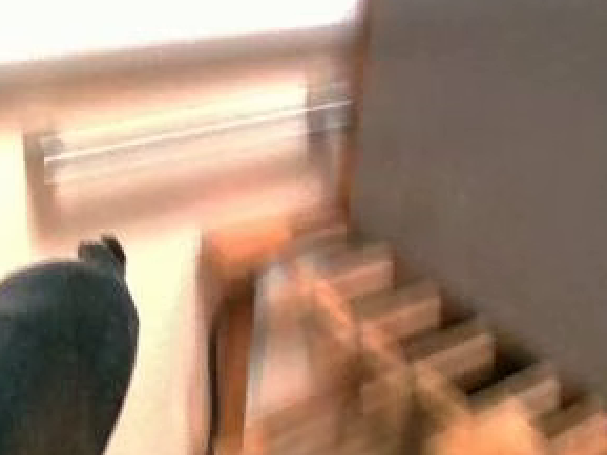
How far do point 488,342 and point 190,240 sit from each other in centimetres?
17.6

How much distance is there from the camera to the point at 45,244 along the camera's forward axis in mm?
436

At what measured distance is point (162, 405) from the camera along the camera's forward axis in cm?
55.1

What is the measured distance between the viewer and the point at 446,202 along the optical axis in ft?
1.563

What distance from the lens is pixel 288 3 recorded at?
1.473 feet

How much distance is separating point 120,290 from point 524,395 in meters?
0.362

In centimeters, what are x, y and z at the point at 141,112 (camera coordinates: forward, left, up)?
(42.4, 7.9, 5.7)

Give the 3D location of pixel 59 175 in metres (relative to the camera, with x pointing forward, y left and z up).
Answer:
(0.419, 0.118, 0.025)

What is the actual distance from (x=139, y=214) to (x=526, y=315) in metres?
0.210

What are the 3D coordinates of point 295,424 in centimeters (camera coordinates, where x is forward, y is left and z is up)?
(61.4, 0.6, -14.0)

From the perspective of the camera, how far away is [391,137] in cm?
50.0

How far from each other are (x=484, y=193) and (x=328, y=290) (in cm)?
11.2

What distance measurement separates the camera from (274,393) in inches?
23.02

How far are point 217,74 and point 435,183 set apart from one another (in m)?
0.137

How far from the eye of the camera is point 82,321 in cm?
8.3

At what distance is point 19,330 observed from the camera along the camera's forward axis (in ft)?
0.244

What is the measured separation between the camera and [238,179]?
48.5 cm

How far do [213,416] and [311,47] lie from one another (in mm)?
262
